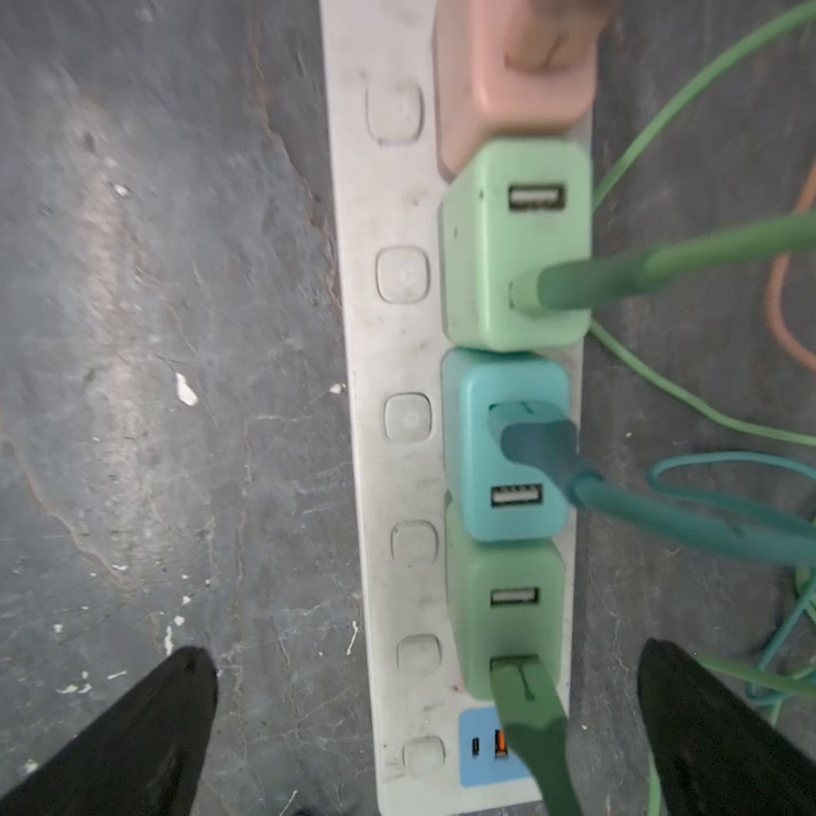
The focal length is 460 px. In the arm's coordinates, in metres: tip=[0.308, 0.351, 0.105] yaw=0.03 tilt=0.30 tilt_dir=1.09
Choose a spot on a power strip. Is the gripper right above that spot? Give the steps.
Power strip: at (359, 318)
Going straight down, the gripper lands at: (392, 523)
Offset right in the image ≈ -0.010 m
Offset up in the image ≈ 0.064 m
Image right, in the arm's axes = (cos(yaw), sin(yaw)) = (cos(0.03), sin(0.03)) = (1.000, 0.030)
Image up, in the arm's axes = (-sin(yaw), cos(yaw)) = (-0.030, 1.000)
Move = offset right × image right + offset up × image up = -0.010 × (1.000, 0.030) + 0.064 × (-0.030, 1.000) = (-0.012, 0.064) m
New position = tip + move = (0.308, 0.351) + (-0.012, 0.064) = (0.296, 0.415) m
Length of the move = √((-0.012)² + 0.064²) = 0.065 m
Lined up (within 0.02 m)? 0.065 ≥ 0.02, so no
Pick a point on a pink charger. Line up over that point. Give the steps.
Pink charger: at (479, 120)
Going straight down, the gripper lands at: (392, 523)
Offset right in the image ≈ 0.014 m
Offset up in the image ≈ 0.102 m
Image right, in the arm's axes = (cos(yaw), sin(yaw)) = (cos(0.03), sin(0.03)) = (1.000, 0.030)
Image up, in the arm's axes = (-sin(yaw), cos(yaw)) = (-0.030, 1.000)
Move = offset right × image right + offset up × image up = 0.014 × (1.000, 0.030) + 0.102 × (-0.030, 1.000) = (0.011, 0.102) m
New position = tip + move = (0.308, 0.351) + (0.011, 0.102) = (0.319, 0.453) m
Length of the move = √(0.011² + 0.102²) = 0.103 m
Lined up already (within 0.02 m)? 0.103 ≥ 0.02, so no
